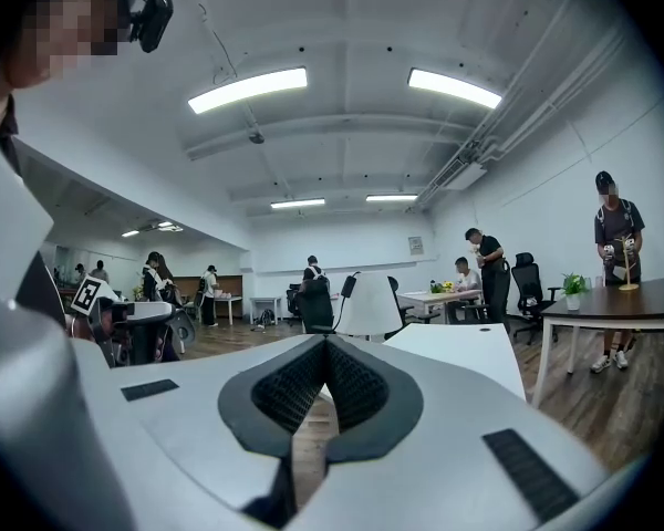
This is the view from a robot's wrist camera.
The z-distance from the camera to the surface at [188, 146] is 2.00 m.
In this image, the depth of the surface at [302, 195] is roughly 3.70 m.
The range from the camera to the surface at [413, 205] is 4.23 m.
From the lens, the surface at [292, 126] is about 2.10 m away.
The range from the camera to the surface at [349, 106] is 1.85 m.
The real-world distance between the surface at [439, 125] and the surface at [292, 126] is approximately 2.42 m.
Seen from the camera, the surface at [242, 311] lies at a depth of 4.70 m.
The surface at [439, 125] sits 1.98 m from the camera.
